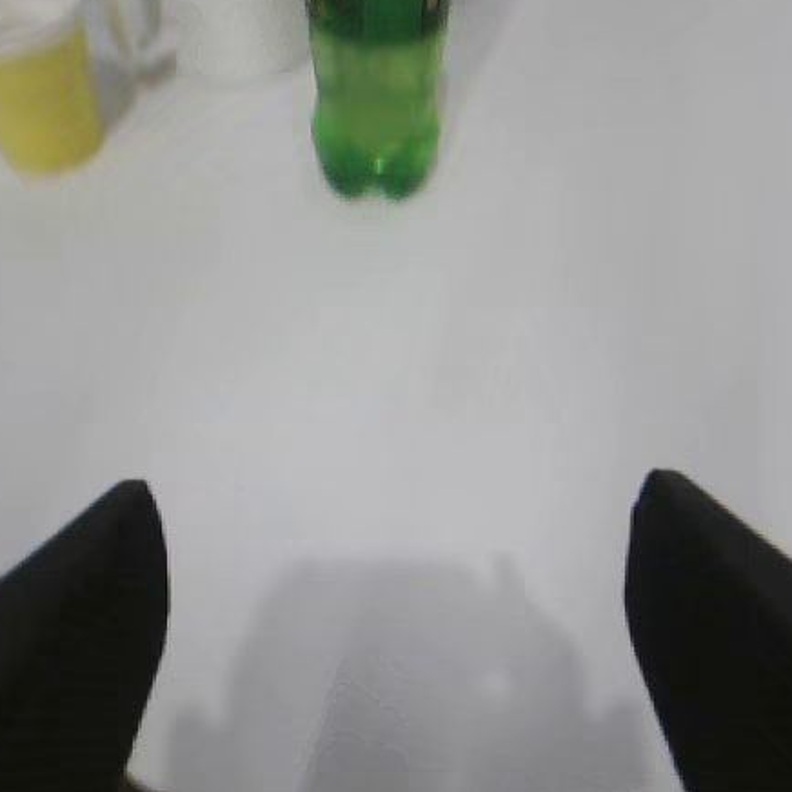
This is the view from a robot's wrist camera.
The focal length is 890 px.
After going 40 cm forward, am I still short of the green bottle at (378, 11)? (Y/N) N
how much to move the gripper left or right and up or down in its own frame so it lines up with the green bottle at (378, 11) 0.4 cm to the left and 5.6 cm up
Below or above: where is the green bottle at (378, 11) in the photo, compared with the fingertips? above
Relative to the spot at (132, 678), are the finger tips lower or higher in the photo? higher
